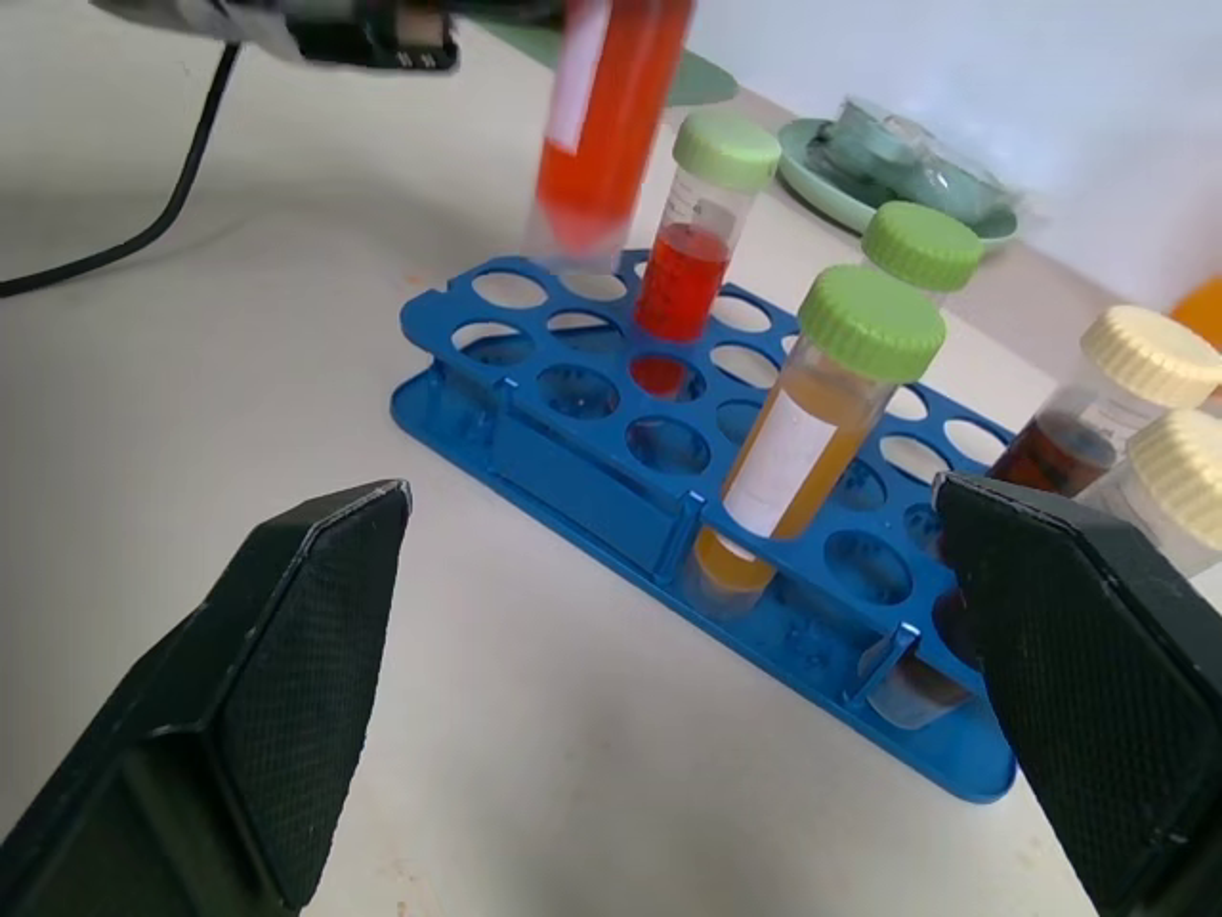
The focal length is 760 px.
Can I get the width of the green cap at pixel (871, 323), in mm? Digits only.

32

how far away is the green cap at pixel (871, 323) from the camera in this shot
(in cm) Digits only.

17

